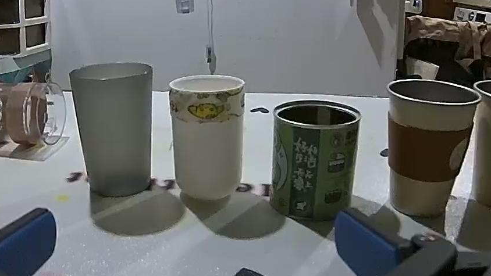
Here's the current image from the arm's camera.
**Question:** How wide is the white cup at (207, 106) where the fingers would close on it?
[A] 87 mm [B] 58 mm [C] 130 mm
**Answer:** [B]

**Question:** I'd like to know the width of the green tin at (313, 132).
[A] 38 mm [B] 113 mm [C] 193 mm [D] 66 mm
**Answer:** [D]

**Question:** For a 100 mm opening, is the grey tumbler at (110, 93) narrow enough?
[A] Yes [B] No
**Answer:** [A]

**Question:** Compute the depth of the grey tumbler at (110, 93) in camera coordinates.
[A] 354 mm [B] 696 mm [C] 1368 mm
**Answer:** [A]

**Question:** The length of the grey tumbler at (110, 93) is what?
[A] 297 mm [B] 190 mm [C] 121 mm
**Answer:** [C]

**Question:** So how far away from us is the green tin at (313, 132) in this picture?
[A] 681 mm [B] 212 mm [C] 462 mm [D] 313 mm
**Answer:** [D]

